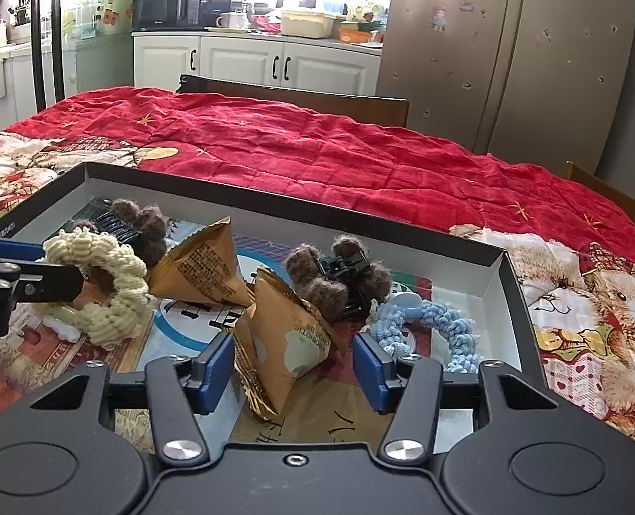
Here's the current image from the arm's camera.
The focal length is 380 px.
Do you think the scrunchie @ x=100, y=284 or the tan pyramid snack packet @ x=287, y=340 is closer to the camera?
=> The tan pyramid snack packet
What distance is there between point x=240, y=154 and point x=109, y=129? [centimetres] A rough figure will do.
=> 20 cm
what is distance of point x=322, y=273 to the camera
[centimetres] A rough figure will do.
=> 19 cm
Can you see whether point x=350, y=12 or point x=487, y=119 is farther from the camera?
=> Point x=350, y=12
How far away does point x=240, y=154 sit from the point where this was shot? [centimetres] A rough figure will do.
=> 39 cm
Camera-to-point x=163, y=260 range? [centimetres] A rough figure will do.
=> 18 cm
between point x=143, y=469 and point x=109, y=129 which is further from camera
=> Point x=109, y=129
I need the actual distance from the scrunchie @ x=100, y=284 to the tan pyramid snack packet @ x=287, y=340, not the on-screen one. [centimetres] A rough figure will do.
=> 12 cm
